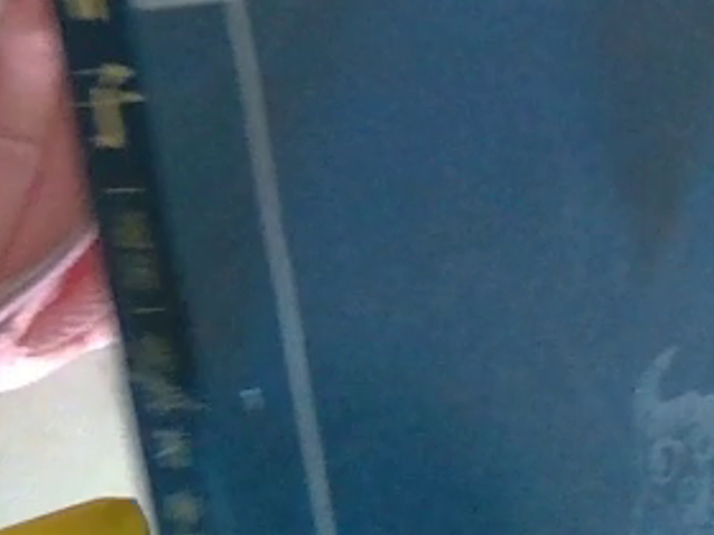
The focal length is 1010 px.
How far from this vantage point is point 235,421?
0.081 metres

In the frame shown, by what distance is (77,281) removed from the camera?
0.289 m

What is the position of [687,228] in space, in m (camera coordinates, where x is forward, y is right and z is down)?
(0.110, 0.037, -0.004)

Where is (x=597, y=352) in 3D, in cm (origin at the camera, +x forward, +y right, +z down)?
(10.4, 2.5, 0.9)

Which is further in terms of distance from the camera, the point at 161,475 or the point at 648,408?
the point at 648,408

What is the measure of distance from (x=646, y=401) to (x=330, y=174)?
4.8 centimetres

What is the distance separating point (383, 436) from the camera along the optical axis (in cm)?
8.9

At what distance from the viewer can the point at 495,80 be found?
0.302ft

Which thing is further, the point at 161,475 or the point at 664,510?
the point at 664,510

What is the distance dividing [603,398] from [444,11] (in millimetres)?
44

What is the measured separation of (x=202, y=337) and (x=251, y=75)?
21 millimetres

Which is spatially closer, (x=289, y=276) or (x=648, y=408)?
(x=289, y=276)

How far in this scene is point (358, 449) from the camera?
0.288ft

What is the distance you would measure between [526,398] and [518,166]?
0.023 metres

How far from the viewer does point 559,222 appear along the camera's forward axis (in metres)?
0.099

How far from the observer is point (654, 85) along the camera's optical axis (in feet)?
0.344

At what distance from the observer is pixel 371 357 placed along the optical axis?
0.287 ft

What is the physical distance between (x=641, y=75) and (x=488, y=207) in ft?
0.083

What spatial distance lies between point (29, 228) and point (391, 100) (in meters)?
0.202

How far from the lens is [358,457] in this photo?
0.088m

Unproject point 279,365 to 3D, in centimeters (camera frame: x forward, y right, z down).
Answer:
(8.2, -0.6, 0.8)
